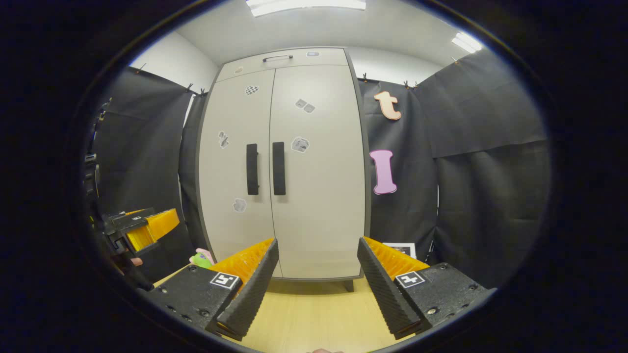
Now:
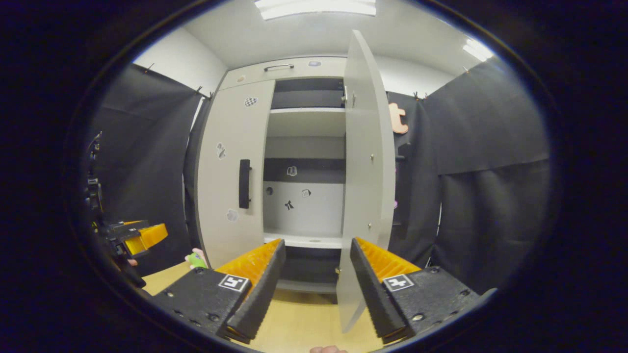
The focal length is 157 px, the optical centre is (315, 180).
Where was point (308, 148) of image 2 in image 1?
hidden
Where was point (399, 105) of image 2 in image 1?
[390, 93]
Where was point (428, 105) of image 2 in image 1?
[419, 92]
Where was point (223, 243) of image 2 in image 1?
[231, 236]
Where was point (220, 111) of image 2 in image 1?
[219, 101]
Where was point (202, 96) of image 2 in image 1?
[193, 93]
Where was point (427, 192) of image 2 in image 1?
[424, 175]
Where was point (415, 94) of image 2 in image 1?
[405, 83]
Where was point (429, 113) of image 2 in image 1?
[420, 100]
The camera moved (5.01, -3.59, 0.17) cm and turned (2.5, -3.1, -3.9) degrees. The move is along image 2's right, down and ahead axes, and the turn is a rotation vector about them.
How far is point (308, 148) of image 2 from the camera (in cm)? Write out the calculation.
In image 1: hidden, so can't triangulate
Depth by eye ≈ 68.4 cm
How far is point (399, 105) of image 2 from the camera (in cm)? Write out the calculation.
In image 1: (390, 93)
Lens distortion: too large to triangulate
Depth by eye ≈ 93.5 cm
